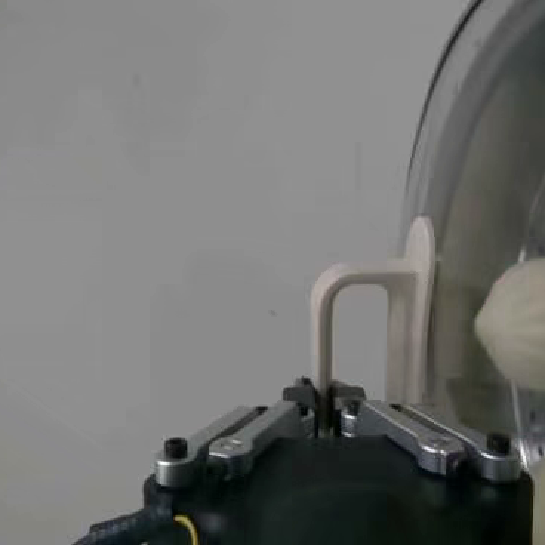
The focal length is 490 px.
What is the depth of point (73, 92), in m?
0.457
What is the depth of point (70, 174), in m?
0.475
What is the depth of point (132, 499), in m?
0.559
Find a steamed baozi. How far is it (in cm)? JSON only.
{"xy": [536, 319], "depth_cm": 24.8}
